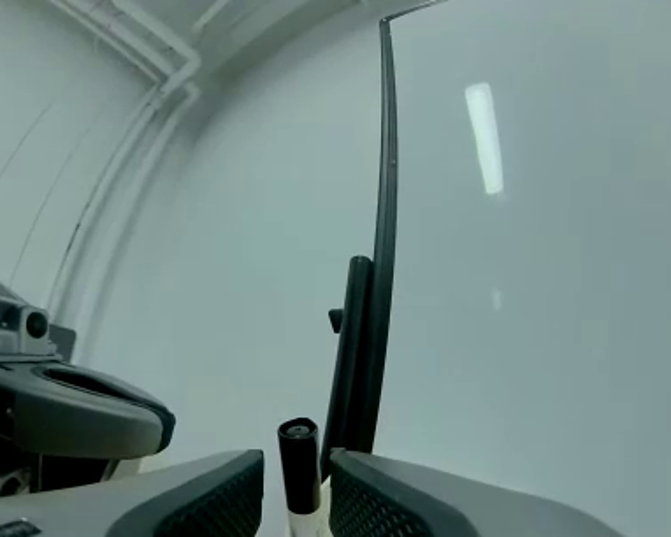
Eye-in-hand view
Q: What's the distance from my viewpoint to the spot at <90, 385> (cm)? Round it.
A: About 11 centimetres.
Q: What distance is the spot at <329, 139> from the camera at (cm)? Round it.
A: About 89 centimetres.
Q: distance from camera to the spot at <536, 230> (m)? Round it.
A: About 0.18 metres.
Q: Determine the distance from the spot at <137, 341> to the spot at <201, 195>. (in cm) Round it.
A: About 80 centimetres.
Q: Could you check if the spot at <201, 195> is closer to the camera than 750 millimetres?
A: No.
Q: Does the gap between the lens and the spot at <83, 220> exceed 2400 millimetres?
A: No.
